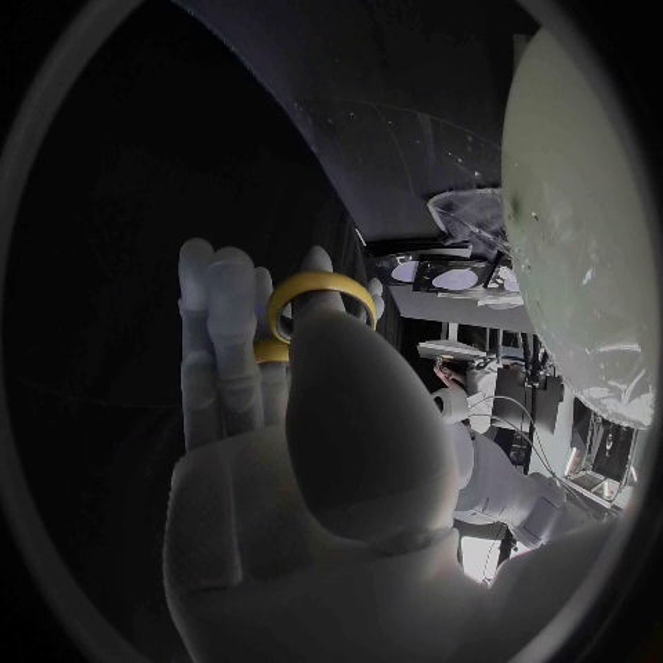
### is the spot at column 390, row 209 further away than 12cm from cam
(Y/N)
Y

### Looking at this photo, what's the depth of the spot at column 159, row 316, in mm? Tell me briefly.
Relative to the camera, the spot at column 159, row 316 sits at a depth of 278mm.

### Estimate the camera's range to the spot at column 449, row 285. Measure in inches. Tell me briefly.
Looking through the camera, the spot at column 449, row 285 is about 13.2in away.

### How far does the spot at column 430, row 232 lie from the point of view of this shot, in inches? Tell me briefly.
The camera sees the spot at column 430, row 232 at a depth of 9.1in.

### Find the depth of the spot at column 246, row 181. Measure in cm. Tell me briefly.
The estimated depth of the spot at column 246, row 181 from the camera is 39.5cm.

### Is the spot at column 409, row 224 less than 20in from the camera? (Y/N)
Y

